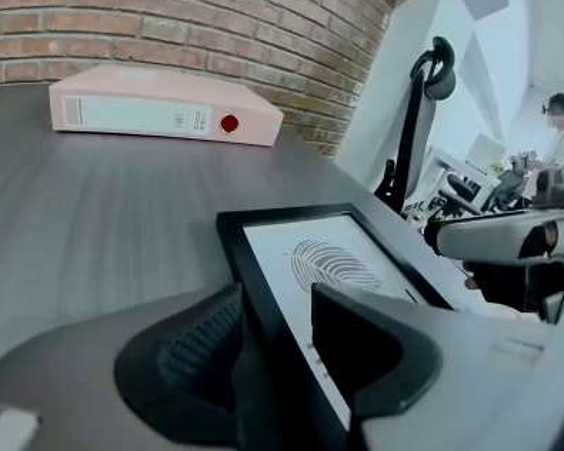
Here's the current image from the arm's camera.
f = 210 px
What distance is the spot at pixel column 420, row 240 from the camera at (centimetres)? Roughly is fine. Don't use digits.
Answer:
twenty-five centimetres
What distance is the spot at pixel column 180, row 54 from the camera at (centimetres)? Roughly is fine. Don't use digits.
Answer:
forty centimetres
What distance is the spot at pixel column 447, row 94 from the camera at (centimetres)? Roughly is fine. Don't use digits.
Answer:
sixty-one centimetres
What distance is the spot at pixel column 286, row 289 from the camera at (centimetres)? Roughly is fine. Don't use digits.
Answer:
fourteen centimetres
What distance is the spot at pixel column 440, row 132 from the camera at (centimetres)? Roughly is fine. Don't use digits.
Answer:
one hundred forty-six centimetres
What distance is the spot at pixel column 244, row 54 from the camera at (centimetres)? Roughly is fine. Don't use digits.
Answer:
forty-seven centimetres
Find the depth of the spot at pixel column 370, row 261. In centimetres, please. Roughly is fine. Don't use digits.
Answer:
nineteen centimetres
